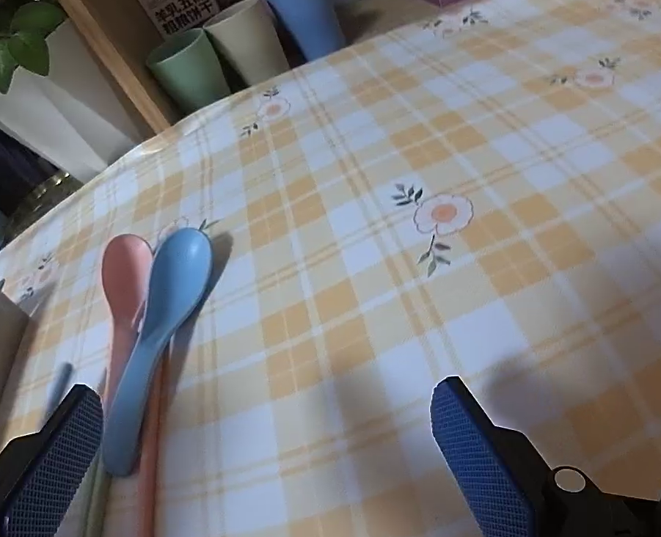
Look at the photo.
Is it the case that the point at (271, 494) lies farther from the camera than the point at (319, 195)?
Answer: No.
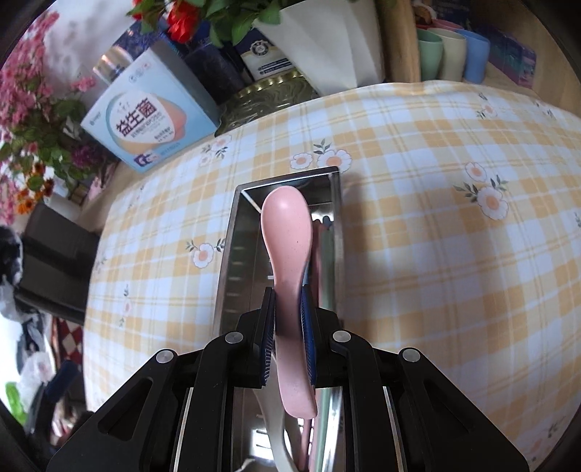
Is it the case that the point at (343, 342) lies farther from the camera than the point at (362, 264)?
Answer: No.
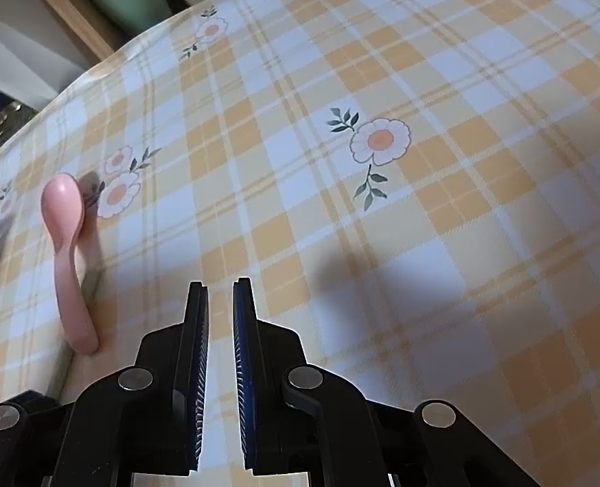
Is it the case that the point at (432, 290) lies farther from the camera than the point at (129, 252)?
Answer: No.
